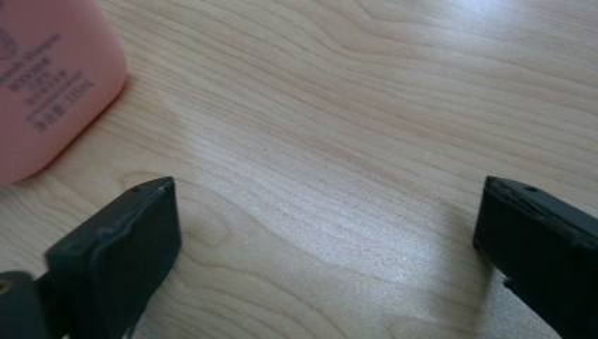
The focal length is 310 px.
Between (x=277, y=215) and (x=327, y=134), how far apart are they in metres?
0.036

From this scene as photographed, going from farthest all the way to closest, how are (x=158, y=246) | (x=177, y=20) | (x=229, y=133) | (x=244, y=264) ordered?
(x=177, y=20)
(x=229, y=133)
(x=244, y=264)
(x=158, y=246)

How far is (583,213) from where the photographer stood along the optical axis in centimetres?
6.3

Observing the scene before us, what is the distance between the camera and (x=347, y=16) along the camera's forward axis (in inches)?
5.66

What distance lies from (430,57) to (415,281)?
0.308 feet

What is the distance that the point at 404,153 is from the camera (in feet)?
0.364

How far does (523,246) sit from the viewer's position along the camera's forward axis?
6.9 centimetres

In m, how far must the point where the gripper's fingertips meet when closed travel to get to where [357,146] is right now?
0.020

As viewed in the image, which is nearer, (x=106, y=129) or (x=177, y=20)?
(x=106, y=129)

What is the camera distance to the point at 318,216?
101 mm

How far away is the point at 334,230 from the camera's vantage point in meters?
0.099

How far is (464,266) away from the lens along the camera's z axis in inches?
3.67

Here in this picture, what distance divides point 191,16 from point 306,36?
57mm

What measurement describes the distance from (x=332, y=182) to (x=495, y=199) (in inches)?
1.91

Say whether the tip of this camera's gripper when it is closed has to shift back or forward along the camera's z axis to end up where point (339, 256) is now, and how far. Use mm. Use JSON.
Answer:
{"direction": "back", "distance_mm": 17}

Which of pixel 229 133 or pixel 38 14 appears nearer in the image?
pixel 38 14

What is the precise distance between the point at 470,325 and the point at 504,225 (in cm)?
3.4

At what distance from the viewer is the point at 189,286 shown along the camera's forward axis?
91mm

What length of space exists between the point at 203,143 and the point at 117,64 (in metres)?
0.043

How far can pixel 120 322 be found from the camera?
0.197 ft

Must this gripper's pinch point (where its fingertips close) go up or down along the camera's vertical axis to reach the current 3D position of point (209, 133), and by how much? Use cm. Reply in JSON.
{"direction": "up", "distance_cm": 2.0}

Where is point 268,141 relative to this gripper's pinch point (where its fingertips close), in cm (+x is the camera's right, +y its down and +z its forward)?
(-2.0, -1.7, 0.1)

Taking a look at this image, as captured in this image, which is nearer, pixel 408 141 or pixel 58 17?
pixel 58 17

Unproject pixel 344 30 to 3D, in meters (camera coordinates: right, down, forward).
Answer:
(0.021, -0.063, 0.140)

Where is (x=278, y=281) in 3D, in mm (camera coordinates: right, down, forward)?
(-6, 34, 92)

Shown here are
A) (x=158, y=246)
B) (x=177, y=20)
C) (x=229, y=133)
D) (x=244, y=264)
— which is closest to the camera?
(x=158, y=246)

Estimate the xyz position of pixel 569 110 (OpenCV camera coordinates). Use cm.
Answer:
(10.6, -2.3, 11.9)
